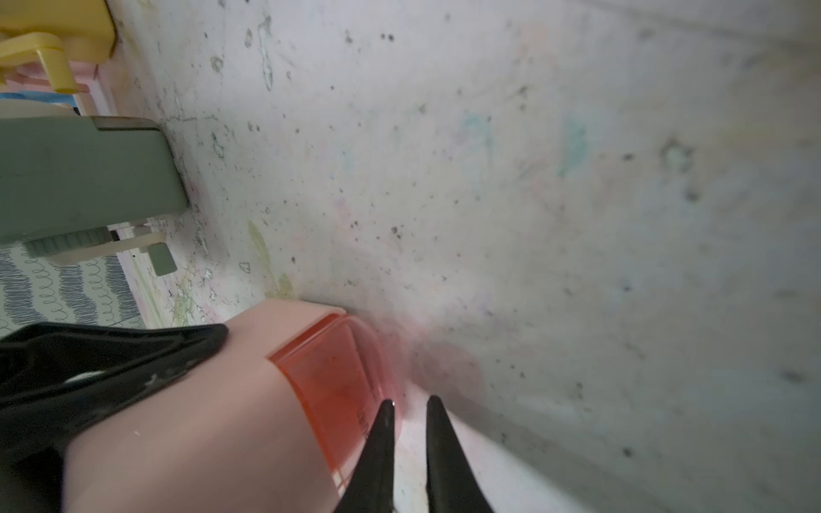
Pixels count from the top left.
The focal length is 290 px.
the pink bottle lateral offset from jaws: Left by 4.3 centimeters
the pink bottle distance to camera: 7.8 centimeters
